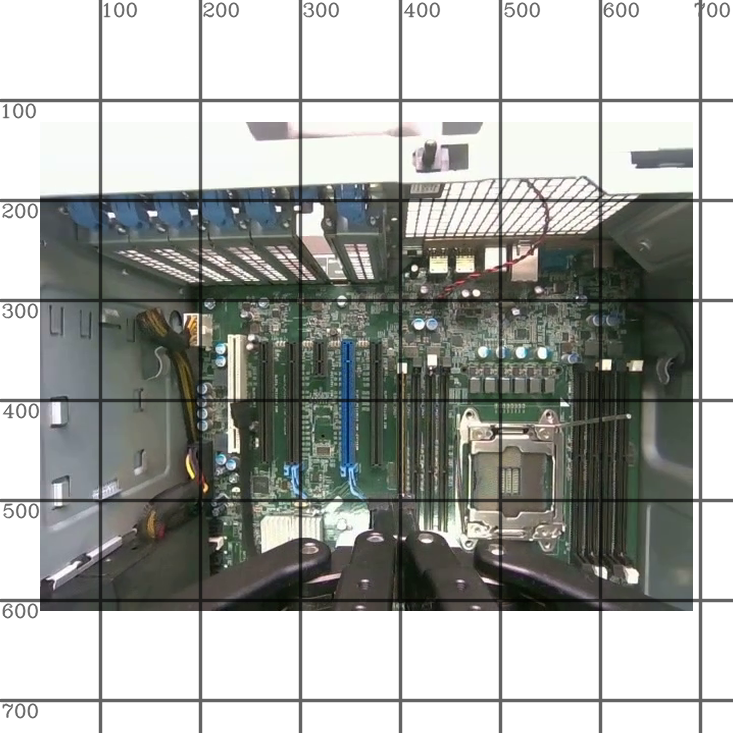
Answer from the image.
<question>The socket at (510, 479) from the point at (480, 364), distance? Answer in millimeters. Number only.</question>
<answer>85</answer>
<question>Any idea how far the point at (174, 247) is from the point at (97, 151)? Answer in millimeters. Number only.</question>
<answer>57</answer>
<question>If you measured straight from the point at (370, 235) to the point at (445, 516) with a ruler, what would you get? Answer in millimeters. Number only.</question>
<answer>206</answer>
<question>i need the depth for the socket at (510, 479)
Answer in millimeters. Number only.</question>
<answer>287</answer>
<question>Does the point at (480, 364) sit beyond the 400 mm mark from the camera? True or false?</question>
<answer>False.</answer>
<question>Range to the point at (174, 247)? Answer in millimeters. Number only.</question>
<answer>204</answer>
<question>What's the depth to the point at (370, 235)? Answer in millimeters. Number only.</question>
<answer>187</answer>
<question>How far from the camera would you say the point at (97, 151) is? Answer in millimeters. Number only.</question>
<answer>151</answer>
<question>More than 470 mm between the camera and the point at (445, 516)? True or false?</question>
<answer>False.</answer>
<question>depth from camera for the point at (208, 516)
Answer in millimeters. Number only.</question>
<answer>305</answer>
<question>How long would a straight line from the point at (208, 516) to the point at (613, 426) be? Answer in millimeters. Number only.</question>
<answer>303</answer>
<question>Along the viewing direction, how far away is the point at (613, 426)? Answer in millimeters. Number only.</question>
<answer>280</answer>
